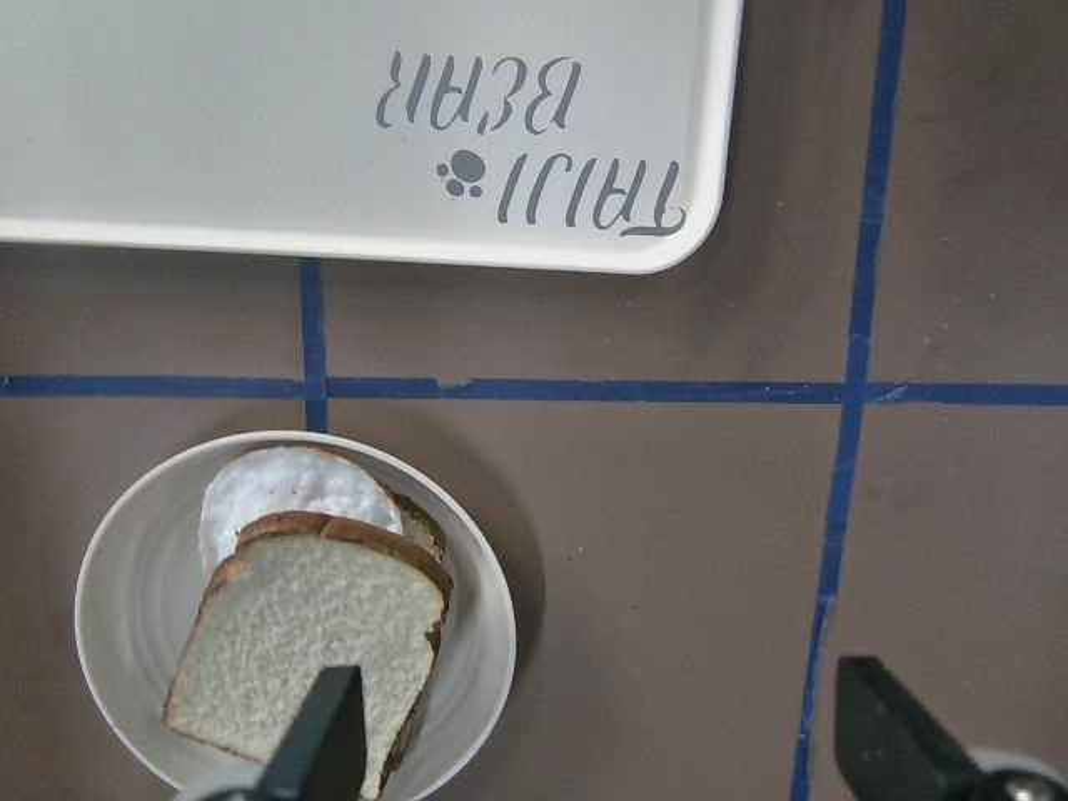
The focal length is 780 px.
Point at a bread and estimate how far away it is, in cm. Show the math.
Position in the image: (317, 591)
Edges: (202, 602), (426, 683)
Span in the image = √((426 - 202)² + (683 - 602)²) = 238 px
Physical span ≈ 10.1 cm
Distance from the camera = focal length × physical span / span in the image = 780 × 10.1 / 238 = 33.1 cm
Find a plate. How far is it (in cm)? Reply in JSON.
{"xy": [142, 579], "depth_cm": 36.5}
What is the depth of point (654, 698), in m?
0.387
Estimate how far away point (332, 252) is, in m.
0.328
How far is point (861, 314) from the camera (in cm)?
34.5
